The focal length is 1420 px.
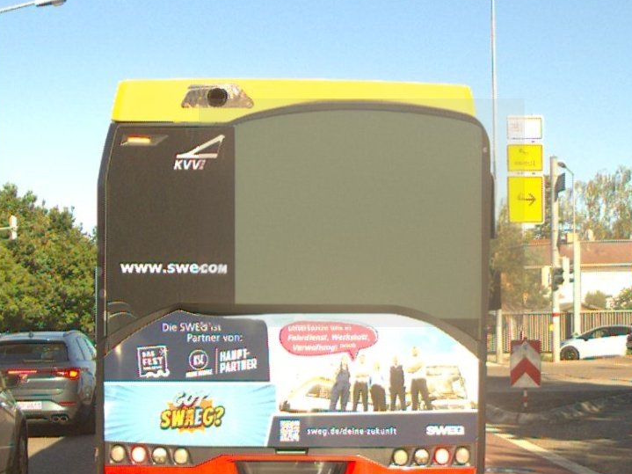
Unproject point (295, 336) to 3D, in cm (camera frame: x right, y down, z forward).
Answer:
(-14, 63, 942)

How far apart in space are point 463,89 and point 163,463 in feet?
9.92

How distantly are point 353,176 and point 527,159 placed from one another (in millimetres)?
22438

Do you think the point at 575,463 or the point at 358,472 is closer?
the point at 358,472

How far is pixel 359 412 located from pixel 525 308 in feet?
190

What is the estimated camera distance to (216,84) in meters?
9.20

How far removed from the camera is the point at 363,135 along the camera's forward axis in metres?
9.12

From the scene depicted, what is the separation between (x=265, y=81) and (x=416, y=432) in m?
2.37

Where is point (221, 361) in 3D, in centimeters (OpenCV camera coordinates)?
(-61, 76, 901)

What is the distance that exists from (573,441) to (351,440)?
10689mm

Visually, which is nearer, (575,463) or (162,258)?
(162,258)

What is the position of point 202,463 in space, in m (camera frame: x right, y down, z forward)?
(-0.72, 1.36, 8.91)

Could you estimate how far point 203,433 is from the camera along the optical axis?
8.95 meters

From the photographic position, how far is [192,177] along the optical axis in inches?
356

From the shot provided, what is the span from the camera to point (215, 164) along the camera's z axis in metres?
9.02

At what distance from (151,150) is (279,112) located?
2.78 ft

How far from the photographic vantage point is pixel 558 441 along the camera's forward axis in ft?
62.6

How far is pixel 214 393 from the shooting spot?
8958 millimetres

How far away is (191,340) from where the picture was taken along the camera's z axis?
9.03 meters

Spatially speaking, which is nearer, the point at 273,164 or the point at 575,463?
the point at 273,164

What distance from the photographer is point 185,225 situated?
9.06 metres
